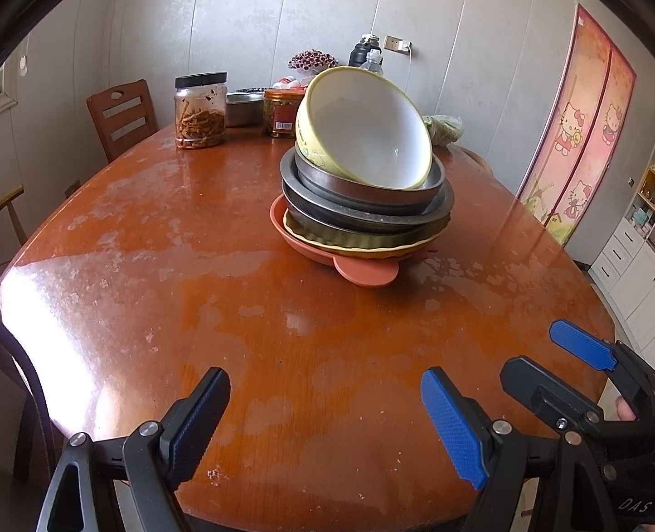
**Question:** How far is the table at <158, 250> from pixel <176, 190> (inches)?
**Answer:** approx. 4.9 in

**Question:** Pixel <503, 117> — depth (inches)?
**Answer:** approx. 45.8 in

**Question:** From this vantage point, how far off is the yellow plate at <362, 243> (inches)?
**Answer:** approx. 7.5 in

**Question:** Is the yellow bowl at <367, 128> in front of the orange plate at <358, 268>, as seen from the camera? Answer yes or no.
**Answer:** no

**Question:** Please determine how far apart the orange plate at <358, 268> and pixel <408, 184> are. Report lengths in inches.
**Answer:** approx. 3.0 in

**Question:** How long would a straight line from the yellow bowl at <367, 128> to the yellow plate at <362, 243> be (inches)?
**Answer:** approx. 4.3 in

